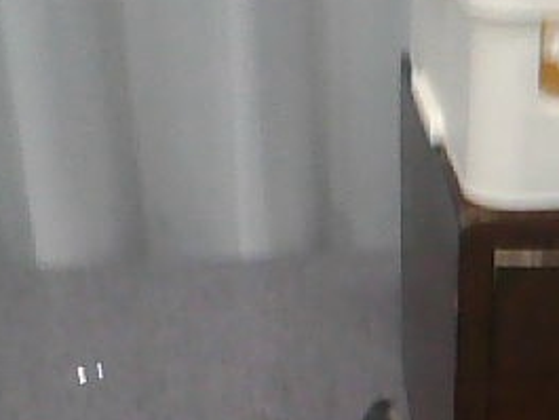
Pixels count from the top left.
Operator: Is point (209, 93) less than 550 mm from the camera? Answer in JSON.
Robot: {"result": false}
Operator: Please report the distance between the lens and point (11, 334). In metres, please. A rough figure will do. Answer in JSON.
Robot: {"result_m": 0.73}
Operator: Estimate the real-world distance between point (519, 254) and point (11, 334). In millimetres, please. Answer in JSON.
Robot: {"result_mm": 483}
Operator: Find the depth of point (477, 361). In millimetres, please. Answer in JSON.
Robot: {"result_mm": 354}
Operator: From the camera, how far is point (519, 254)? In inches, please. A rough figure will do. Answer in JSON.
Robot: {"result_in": 13}
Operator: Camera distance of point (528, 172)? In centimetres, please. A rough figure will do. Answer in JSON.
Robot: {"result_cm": 33}
